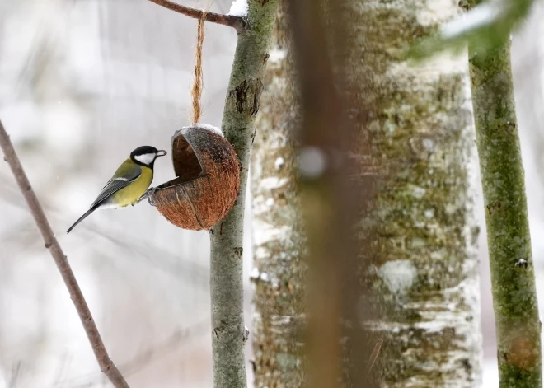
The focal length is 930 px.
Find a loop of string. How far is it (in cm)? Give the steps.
Location: (198, 71)
Opposite edges: (195, 123), (203, 11)
Apparent size = √((203 − 195)² + (123 − 11)²) = 112 px
Real size ≈ 10.9 cm
Depth = focal length × real size ÷ apparent size = 930 × 10.9 ÷ 112 = 90.5 cm
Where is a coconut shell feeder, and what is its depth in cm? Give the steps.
Location: (199, 179)
Opposite edges: (188, 228), (211, 127)
Apparent size = √((211 − 188)² + (228 − 127)²) = 104 px
Real size ≈ 9.7 cm
Depth = focal length × real size ÷ apparent size = 930 × 9.7 ÷ 104 = 86.7 cm
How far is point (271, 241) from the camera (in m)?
1.039
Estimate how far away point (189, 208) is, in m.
0.873
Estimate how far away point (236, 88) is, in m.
0.824
